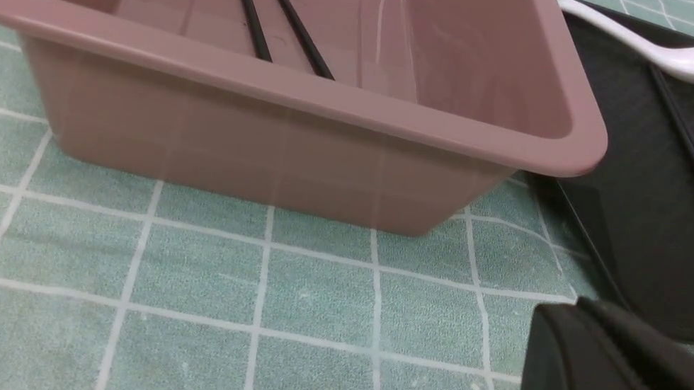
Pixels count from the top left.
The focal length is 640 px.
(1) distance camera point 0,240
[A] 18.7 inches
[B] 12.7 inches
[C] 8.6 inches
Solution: C
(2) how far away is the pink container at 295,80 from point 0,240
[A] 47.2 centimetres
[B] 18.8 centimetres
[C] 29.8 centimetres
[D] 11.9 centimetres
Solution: D
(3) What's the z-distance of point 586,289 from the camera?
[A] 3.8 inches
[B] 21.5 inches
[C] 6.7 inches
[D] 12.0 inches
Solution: D
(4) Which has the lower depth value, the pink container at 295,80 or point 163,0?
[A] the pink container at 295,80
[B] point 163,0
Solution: A
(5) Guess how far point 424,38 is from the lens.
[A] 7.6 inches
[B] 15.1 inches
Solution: B
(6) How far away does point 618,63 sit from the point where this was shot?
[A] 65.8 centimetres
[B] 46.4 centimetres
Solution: B
